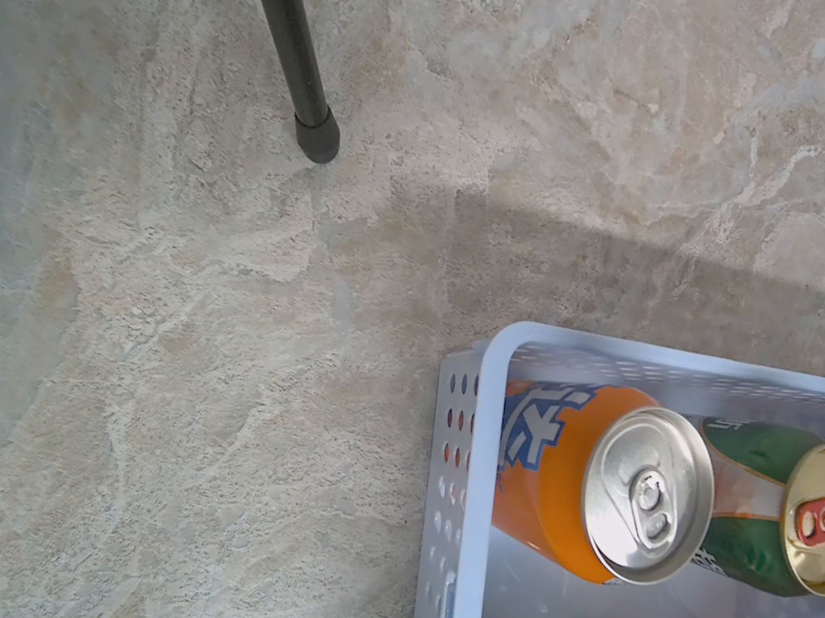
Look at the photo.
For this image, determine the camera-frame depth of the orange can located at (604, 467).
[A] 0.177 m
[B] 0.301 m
A
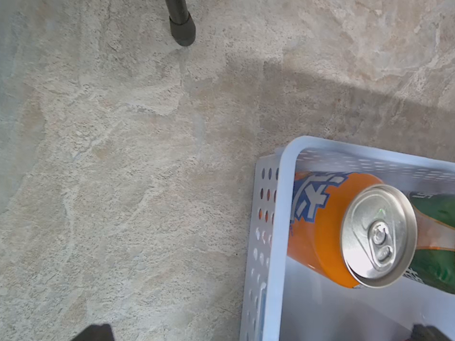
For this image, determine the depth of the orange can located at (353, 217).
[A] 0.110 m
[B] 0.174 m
B
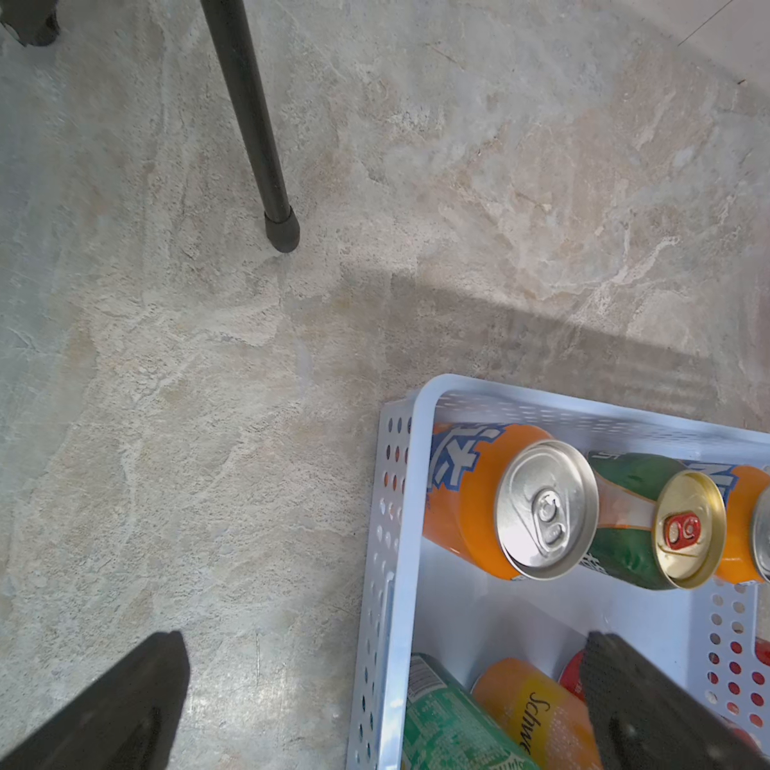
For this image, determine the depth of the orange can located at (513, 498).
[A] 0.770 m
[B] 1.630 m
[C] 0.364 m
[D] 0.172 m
D
